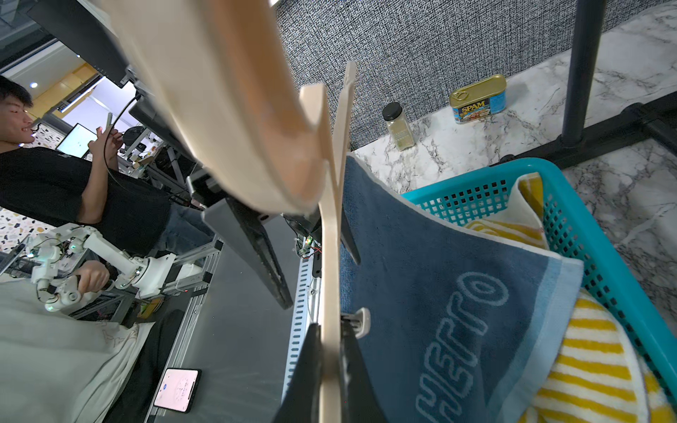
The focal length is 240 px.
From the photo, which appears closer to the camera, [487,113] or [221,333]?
[487,113]

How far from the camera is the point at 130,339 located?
89.8cm

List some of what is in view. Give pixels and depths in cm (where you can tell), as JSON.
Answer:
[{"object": "yellow-striped towel", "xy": [593, 359], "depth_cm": 20.4}, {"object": "cream hanger", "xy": [330, 256]}, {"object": "white clothespin", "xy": [360, 320]}]

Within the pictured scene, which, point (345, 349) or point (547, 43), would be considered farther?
point (547, 43)

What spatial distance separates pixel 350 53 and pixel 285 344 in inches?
25.14

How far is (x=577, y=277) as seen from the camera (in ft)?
0.740

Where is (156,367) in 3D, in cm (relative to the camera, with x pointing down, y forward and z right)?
(52.3, 81.4, -59.9)

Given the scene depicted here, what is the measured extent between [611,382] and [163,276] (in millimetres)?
1137

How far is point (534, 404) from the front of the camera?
236 mm

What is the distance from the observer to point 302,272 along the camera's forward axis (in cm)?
57.5

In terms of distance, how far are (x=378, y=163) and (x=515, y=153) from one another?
28.6 cm

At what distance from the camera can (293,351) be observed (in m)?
0.477

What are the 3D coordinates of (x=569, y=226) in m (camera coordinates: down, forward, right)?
(0.022, 0.263, 0.268)

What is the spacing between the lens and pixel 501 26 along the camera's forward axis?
517 mm

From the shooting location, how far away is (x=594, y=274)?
0.780 feet

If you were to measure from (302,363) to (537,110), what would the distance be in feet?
1.947

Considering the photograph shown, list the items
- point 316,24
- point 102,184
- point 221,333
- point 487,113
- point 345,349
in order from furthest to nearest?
1. point 102,184
2. point 221,333
3. point 316,24
4. point 487,113
5. point 345,349

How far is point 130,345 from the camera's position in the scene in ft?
2.885
